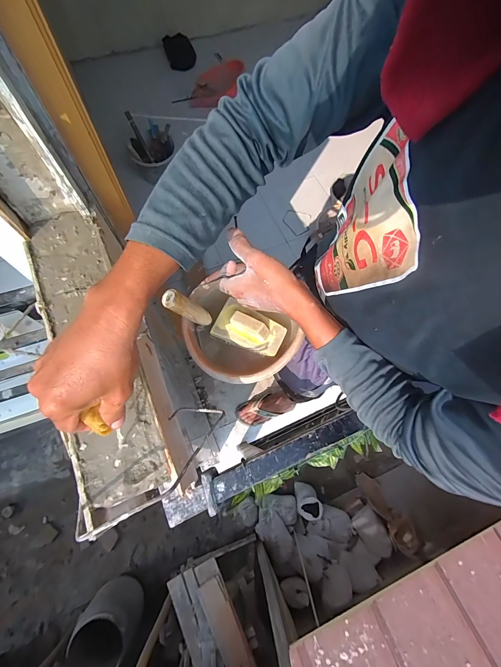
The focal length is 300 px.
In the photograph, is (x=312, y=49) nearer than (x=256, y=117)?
Yes

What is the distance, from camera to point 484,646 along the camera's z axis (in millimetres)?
942

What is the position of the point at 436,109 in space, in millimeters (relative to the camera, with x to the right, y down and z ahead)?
(106, -129, 169)

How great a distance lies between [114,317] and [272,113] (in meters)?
0.232

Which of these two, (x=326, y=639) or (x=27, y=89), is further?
(x=326, y=639)

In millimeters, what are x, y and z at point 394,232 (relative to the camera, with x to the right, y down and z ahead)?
(115, -81, 236)

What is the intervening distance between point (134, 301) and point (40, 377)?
103 mm

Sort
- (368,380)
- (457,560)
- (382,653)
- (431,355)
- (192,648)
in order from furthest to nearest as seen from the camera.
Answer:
1. (192,648)
2. (457,560)
3. (382,653)
4. (368,380)
5. (431,355)

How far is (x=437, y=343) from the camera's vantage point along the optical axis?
22.4 centimetres

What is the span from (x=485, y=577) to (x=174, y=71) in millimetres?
3124

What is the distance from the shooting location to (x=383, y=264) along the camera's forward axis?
0.839ft

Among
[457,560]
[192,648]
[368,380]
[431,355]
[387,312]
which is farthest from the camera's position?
[192,648]

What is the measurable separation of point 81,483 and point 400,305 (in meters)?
0.397

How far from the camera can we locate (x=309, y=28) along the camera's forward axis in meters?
0.240

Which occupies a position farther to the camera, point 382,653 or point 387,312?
point 382,653

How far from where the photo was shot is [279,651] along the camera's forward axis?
1556 millimetres

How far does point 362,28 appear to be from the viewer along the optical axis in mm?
211

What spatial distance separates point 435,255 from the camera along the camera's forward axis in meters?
0.202

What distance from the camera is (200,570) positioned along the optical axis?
6.738 feet

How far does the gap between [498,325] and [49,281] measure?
0.526 m

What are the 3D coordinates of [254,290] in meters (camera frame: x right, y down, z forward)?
(0.005, -0.054, 0.368)

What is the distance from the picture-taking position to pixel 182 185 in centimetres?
27.3

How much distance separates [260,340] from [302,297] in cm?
24.8
